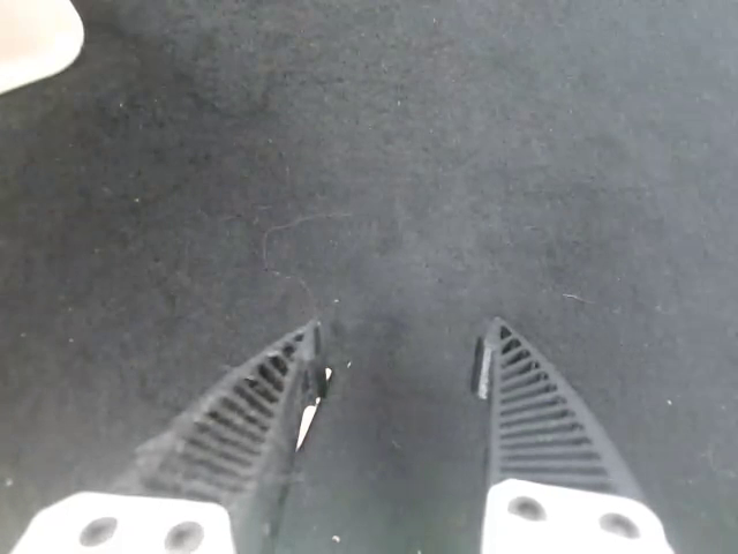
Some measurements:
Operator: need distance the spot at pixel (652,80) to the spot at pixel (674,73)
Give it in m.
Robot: 0.011 metres
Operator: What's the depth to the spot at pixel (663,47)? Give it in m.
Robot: 0.209 metres
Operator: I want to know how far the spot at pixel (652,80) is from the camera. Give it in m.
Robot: 0.203 metres
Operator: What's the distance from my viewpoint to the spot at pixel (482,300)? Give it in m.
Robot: 0.170 metres
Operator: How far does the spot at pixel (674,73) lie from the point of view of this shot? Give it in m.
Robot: 0.206 metres
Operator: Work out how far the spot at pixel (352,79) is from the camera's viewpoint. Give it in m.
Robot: 0.187 metres
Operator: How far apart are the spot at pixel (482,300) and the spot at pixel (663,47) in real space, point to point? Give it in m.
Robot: 0.133 metres
